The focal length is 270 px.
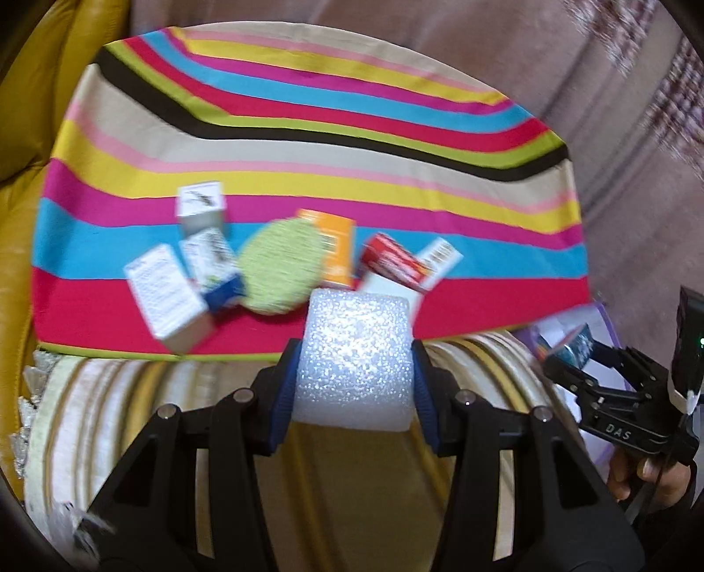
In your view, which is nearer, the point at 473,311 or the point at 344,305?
the point at 344,305

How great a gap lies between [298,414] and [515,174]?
0.60 metres

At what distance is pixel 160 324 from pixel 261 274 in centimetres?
8.0

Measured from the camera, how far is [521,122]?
0.48m

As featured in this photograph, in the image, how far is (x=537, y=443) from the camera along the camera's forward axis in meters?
0.05

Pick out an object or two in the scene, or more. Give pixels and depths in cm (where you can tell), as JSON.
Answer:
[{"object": "small boxes", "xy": [176, 286], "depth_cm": 14.8}, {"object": "curtain", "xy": [638, 110]}, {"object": "white foam block", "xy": [357, 361], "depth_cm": 11.6}]

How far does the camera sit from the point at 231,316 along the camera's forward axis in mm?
190

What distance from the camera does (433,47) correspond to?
46.2 cm

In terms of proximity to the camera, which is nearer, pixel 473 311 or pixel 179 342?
pixel 179 342

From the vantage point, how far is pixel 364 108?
47.1 centimetres

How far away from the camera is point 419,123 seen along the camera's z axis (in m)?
0.50

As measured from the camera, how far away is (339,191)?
30.8 centimetres

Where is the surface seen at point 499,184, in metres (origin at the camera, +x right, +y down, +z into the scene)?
(0.293, -0.183, 0.474)

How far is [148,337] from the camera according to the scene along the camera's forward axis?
158 millimetres

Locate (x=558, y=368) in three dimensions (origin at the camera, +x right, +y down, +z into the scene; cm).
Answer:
(15.5, 7.2, 15.5)

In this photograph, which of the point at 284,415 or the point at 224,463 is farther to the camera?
the point at 284,415

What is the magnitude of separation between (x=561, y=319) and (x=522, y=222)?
0.20 m

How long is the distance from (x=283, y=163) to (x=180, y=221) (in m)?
0.17
